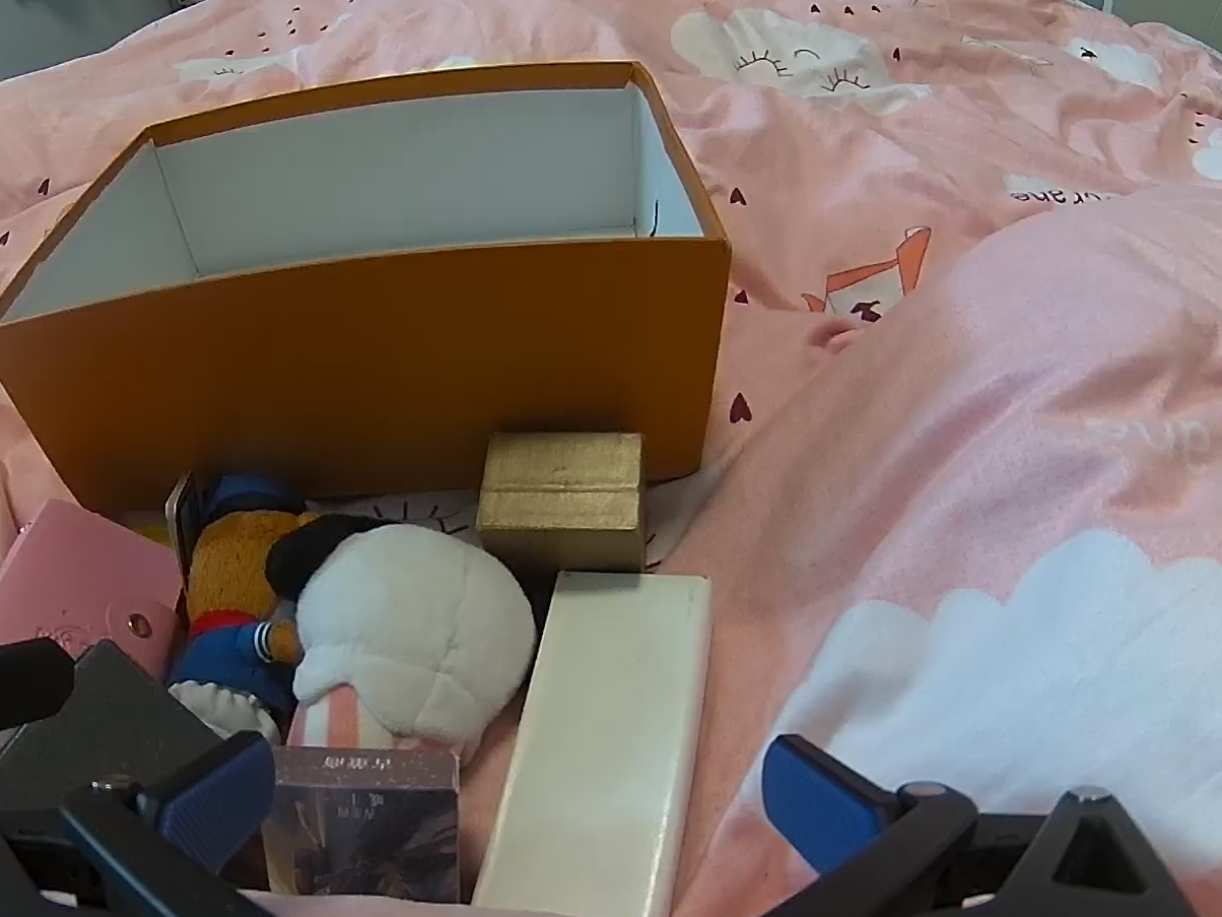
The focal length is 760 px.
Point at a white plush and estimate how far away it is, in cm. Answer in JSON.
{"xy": [412, 646], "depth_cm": 23.8}
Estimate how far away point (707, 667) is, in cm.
26.6
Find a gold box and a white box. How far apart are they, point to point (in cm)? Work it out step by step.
Gold box: pixel (563, 501), depth: about 27.4 cm
White box: pixel (605, 739), depth: about 24.9 cm
Difference in the image plane: about 8.3 cm
Depth difference = 27.4 - 24.9 = 2.5 cm
Straight-line distance = sqrt(difference in the image plane^2 + depth difference^2) = sqrt(8.3^2 + 2.5^2) = 8.7 cm
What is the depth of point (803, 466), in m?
0.285
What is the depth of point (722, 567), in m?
0.296
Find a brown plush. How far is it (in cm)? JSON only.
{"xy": [240, 575], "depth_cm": 27.5}
